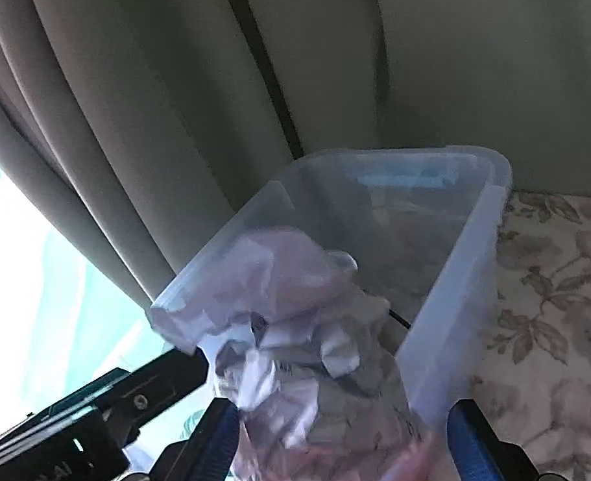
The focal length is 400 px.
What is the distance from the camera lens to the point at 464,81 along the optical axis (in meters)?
0.375

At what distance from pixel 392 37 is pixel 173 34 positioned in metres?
0.225

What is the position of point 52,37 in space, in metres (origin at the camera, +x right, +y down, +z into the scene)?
(-0.188, -0.162, 0.237)

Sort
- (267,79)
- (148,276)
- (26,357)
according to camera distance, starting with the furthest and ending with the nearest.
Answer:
(26,357) > (267,79) > (148,276)

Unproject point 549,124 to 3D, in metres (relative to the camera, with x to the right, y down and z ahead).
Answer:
(0.262, -0.134, 0.351)

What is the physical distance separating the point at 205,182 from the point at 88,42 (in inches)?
6.61

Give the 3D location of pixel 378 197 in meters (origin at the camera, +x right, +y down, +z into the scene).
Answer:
(0.073, -0.039, 0.350)

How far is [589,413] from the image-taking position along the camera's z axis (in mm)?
222

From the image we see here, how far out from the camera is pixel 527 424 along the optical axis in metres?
0.243

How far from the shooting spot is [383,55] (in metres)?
0.415

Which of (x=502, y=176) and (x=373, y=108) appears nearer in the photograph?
(x=502, y=176)

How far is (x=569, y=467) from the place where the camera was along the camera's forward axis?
0.657 ft

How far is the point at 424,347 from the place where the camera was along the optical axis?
6.42 inches

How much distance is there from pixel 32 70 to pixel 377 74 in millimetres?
360

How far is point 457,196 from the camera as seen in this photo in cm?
29.4

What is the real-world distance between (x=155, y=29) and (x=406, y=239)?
0.314 m

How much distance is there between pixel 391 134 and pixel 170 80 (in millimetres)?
279

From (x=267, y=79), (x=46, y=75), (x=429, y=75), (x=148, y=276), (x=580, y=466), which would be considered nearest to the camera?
(x=580, y=466)

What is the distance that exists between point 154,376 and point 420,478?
213mm

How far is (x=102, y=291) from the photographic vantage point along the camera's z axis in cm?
89.6

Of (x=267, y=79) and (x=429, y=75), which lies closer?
(x=429, y=75)

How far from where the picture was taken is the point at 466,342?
0.263m

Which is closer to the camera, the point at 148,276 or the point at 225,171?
the point at 148,276
